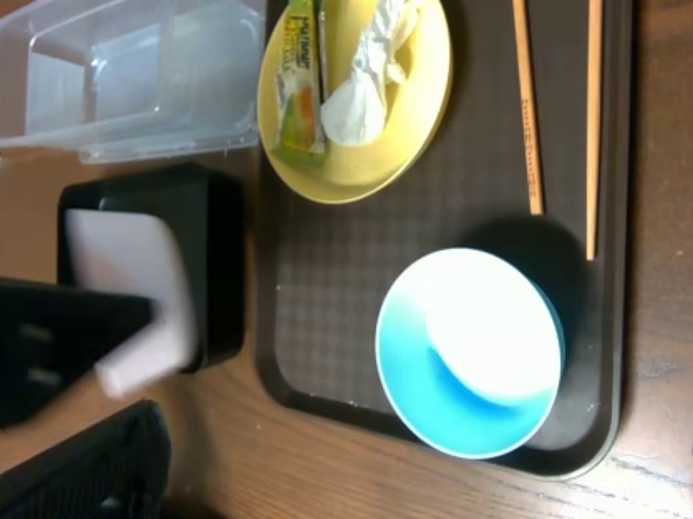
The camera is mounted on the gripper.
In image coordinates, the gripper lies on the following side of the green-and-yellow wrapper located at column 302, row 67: right.
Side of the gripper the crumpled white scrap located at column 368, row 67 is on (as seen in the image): left
